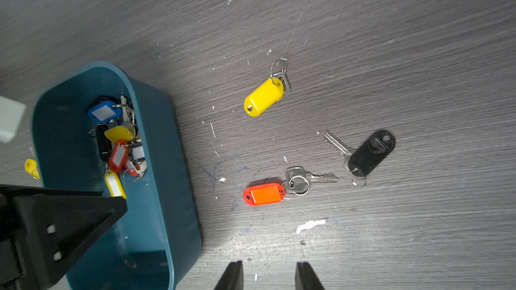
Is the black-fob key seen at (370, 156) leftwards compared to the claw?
nope
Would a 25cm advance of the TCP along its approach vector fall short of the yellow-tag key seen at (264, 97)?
nope
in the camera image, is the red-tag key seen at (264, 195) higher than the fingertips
Yep.
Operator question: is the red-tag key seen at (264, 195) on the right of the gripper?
nope
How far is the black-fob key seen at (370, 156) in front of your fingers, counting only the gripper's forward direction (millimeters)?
112mm ahead.
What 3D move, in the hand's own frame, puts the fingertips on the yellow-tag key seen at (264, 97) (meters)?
The gripper should go 0.014m left, 0.042m up and 0.155m forward.
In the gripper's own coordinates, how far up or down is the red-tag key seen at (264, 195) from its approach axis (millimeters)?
The up/down move of the end effector in its own frame that lines it up with the red-tag key seen at (264, 195) is 52mm down.
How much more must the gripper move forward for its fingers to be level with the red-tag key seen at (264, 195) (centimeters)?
Looks like 12.3cm.
